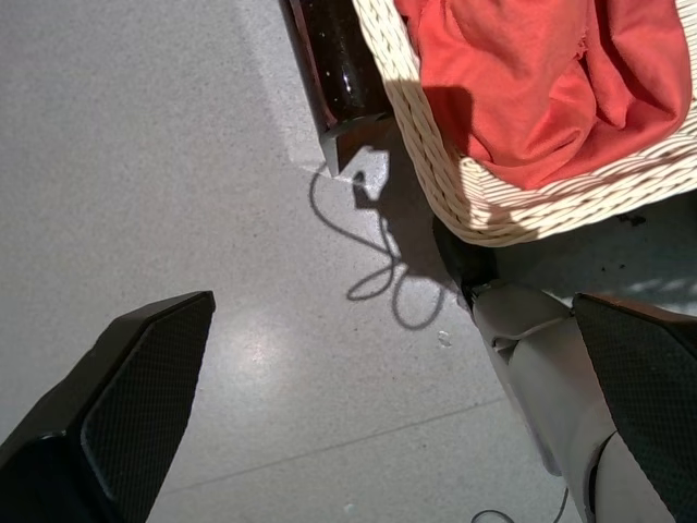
Query: How far is the point at (425, 292) to the point at (380, 259)?
A. 73mm B. 130mm
Result: A.
Query: Which is closest to the camera between the point at (594, 348) and the grey floor located at (164, 162)?
A. the point at (594, 348) B. the grey floor located at (164, 162)
Result: A.
Query: What is the distance between the camera and the point at (380, 259)?
A. 572mm B. 1090mm C. 3966mm D. 2079mm
Result: A.
Query: Checking: how far is the point at (121, 173) from my camera right now?
A. 2271mm B. 4353mm C. 618mm D. 1185mm
Result: C.
